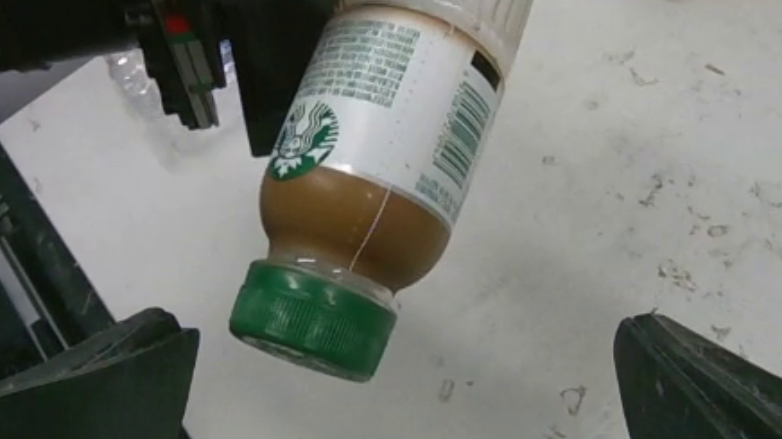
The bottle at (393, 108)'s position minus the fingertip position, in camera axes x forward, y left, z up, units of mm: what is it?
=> [42, 3, 48]
